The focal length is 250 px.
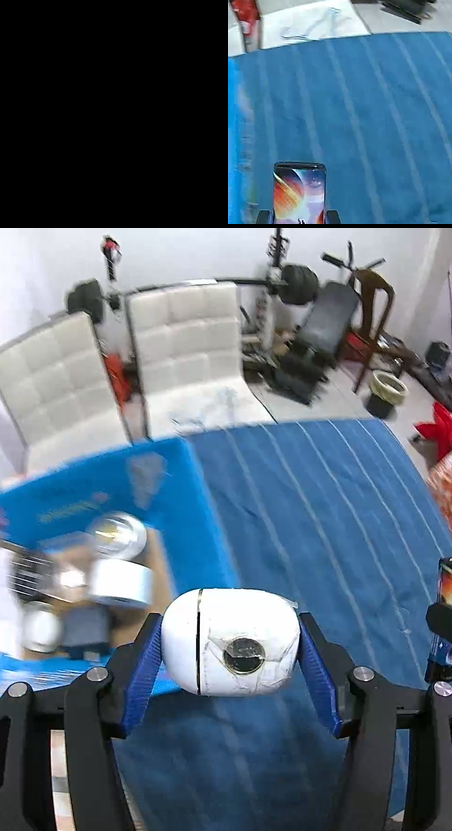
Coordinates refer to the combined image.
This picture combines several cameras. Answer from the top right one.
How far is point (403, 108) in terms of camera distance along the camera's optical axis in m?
0.400

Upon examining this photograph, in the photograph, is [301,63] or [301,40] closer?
[301,63]

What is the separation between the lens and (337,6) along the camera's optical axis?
1.028 metres

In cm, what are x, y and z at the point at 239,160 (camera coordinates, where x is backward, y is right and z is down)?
(-25.2, -10.8, 5.1)

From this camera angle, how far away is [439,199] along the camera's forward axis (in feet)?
1.062

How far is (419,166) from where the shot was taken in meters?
0.350

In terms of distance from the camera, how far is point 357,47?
1.542 feet

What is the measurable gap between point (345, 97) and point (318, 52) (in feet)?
0.376

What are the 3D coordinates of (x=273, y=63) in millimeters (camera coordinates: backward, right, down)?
(-456, -121, -94)

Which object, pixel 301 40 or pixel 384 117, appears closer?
pixel 384 117

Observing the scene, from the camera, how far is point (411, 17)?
161.3cm

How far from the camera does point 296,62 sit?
0.455 metres

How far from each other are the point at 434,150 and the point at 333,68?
0.714 ft

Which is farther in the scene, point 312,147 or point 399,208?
point 312,147

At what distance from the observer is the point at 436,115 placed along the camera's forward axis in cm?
39.4

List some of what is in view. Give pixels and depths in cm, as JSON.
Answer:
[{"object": "blue cloth", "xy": [382, 140], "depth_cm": 37.1}, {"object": "box", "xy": [229, 161], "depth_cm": 24.0}]

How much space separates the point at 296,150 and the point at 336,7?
32.76 inches

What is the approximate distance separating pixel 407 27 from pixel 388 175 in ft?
4.816
